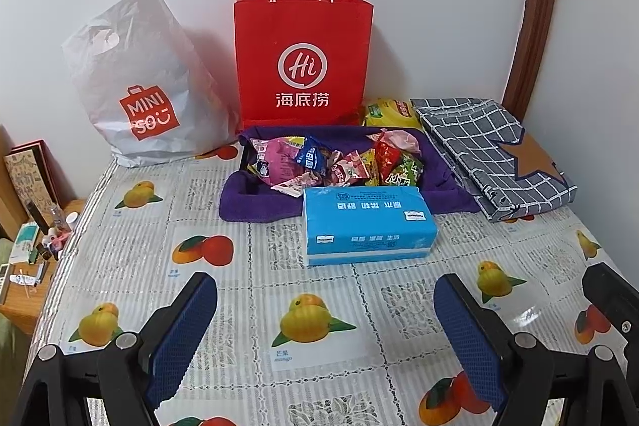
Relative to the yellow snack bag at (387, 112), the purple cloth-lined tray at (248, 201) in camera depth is closer.
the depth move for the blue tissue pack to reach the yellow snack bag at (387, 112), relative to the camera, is farther
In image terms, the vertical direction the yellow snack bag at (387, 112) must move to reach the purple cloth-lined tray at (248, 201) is down.
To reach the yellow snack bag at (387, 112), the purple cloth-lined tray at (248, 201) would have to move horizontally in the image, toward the right.
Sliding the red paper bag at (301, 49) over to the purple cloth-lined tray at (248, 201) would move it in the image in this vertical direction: down.
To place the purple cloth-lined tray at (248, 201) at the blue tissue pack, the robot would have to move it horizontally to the right in the image.
